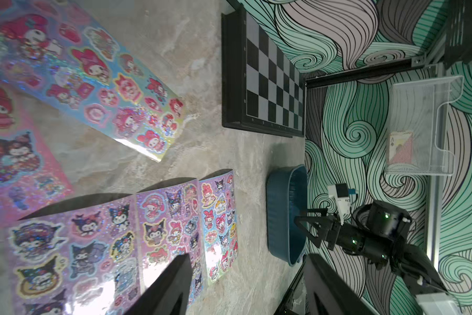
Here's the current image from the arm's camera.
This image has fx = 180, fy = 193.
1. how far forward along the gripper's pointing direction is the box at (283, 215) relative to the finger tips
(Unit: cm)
26.1
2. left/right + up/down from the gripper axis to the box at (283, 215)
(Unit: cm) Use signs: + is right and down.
8.5, 21.5
